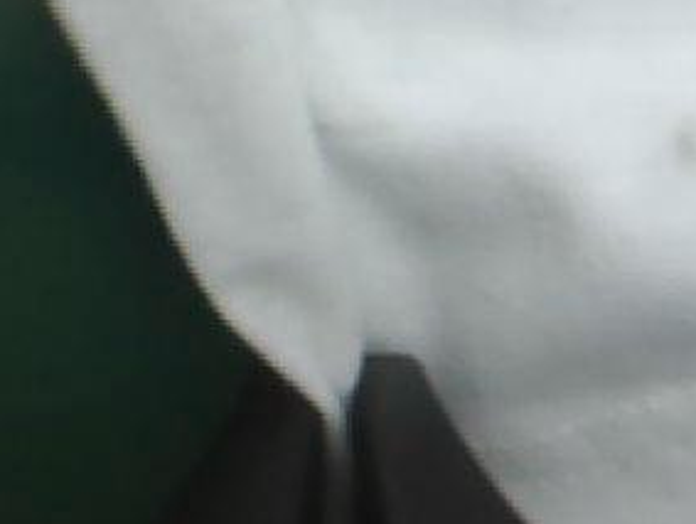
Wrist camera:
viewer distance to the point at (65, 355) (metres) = 0.113
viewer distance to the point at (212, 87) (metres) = 0.099
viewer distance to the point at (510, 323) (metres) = 0.109
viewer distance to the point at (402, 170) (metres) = 0.103
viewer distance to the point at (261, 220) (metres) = 0.104
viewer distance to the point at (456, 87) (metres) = 0.101
